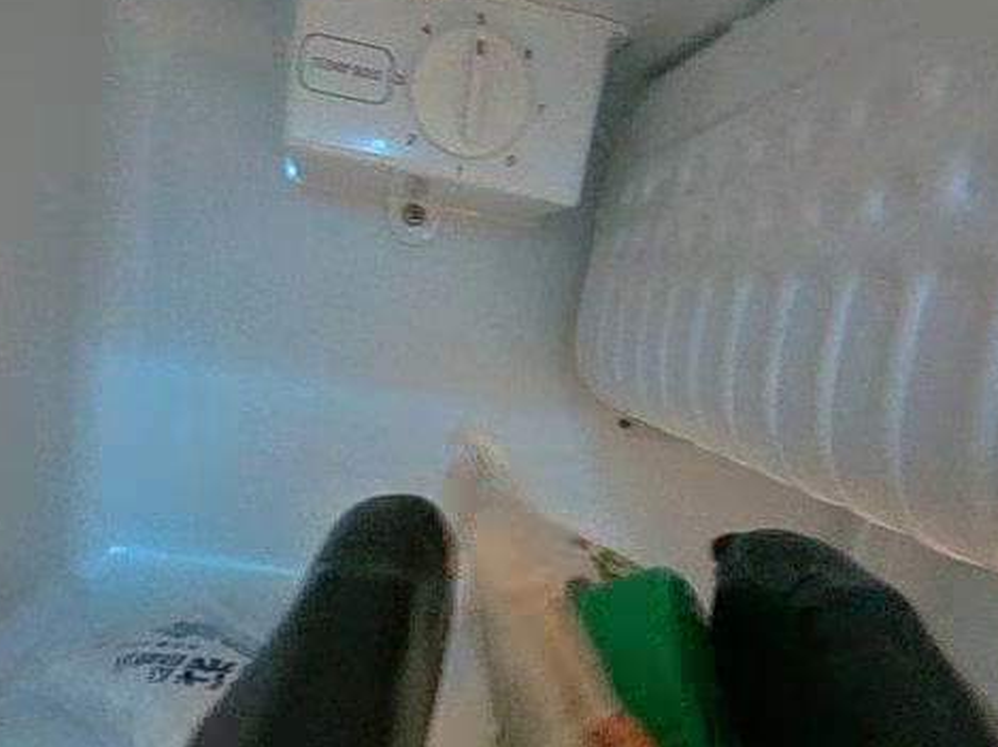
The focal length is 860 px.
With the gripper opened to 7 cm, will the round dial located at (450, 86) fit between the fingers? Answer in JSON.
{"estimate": true}
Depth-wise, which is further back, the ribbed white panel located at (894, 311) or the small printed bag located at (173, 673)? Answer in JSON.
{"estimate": "small printed bag"}
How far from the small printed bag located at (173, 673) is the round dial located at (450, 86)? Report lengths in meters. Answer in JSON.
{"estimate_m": 0.171}
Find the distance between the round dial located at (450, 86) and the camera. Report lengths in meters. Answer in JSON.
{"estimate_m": 0.212}
